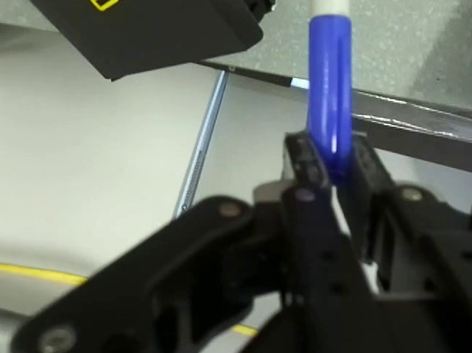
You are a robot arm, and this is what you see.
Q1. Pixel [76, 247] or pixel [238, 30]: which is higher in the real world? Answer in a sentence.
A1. Pixel [238, 30] is higher.

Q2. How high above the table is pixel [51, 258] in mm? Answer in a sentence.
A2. It's 48 millimeters up.

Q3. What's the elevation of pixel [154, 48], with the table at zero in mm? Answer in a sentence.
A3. Its height is 43 millimeters.

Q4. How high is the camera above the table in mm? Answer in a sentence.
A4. It's 334 millimeters up.

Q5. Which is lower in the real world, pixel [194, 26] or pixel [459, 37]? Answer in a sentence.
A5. It's pixel [459, 37].

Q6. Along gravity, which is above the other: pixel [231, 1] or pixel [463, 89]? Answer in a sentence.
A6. It's pixel [231, 1].

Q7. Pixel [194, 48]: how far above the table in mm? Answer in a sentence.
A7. Its height is 52 millimeters.

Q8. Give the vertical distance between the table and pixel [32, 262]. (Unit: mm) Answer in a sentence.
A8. It's 58 millimeters up.

